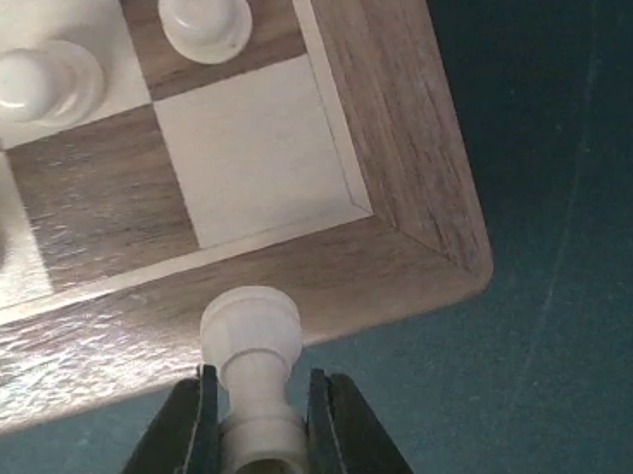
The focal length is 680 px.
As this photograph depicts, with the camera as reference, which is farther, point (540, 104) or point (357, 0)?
point (540, 104)

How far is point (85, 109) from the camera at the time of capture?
0.12 metres

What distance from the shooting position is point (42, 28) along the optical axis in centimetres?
11.9

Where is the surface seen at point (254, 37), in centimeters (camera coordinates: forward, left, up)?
(12.3, 1.1, 3.7)

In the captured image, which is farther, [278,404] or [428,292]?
[428,292]

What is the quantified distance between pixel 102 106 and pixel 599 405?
0.14 m

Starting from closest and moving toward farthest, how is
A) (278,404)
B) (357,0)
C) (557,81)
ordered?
(278,404)
(357,0)
(557,81)

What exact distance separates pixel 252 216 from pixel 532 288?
7.3 cm

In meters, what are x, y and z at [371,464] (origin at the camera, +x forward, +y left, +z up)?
(0.069, -0.005, -0.022)

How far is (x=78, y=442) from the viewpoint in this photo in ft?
0.54

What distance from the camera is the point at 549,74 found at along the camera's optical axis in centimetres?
15.4

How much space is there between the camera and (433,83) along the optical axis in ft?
0.42

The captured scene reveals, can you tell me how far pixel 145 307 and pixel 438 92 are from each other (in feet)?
0.23

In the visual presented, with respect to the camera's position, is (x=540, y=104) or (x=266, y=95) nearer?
(x=266, y=95)

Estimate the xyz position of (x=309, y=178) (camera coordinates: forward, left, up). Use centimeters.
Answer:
(12.9, 0.1, 1.1)

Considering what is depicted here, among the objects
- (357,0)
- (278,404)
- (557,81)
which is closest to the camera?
(278,404)

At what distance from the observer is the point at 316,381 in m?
0.09

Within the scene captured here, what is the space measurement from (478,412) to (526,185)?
0.183 ft

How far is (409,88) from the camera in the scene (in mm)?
127

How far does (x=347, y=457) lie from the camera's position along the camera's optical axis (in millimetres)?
70

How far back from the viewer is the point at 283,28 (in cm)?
12.3

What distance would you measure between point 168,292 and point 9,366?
0.119 ft
